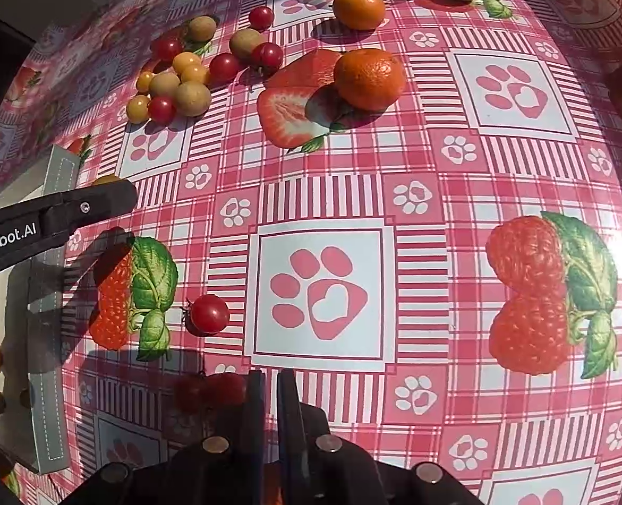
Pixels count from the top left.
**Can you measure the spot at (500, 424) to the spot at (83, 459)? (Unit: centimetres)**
about 29.0 cm

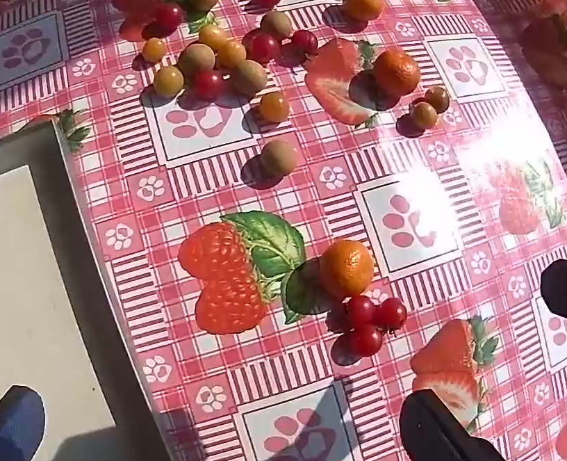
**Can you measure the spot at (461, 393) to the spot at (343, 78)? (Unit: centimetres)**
about 26.2 cm

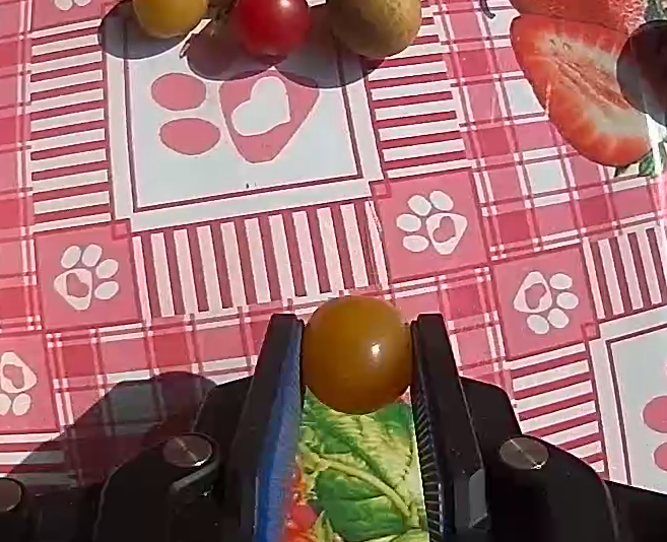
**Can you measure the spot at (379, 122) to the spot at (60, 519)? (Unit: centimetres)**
about 13.9 cm

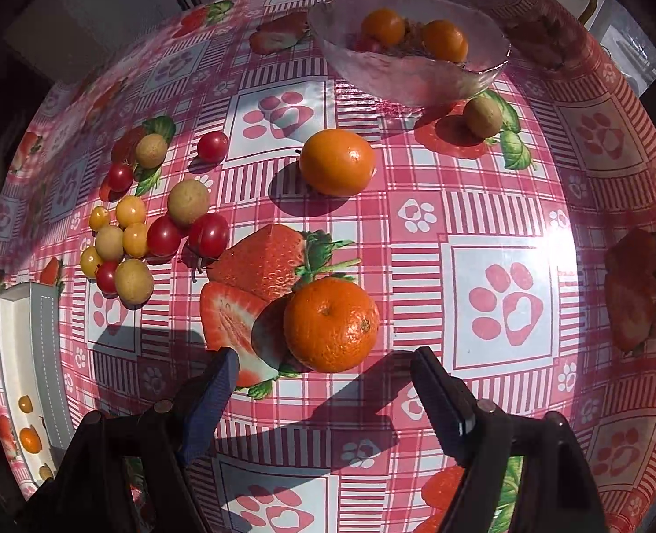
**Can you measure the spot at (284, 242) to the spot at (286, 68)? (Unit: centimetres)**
about 14.4 cm

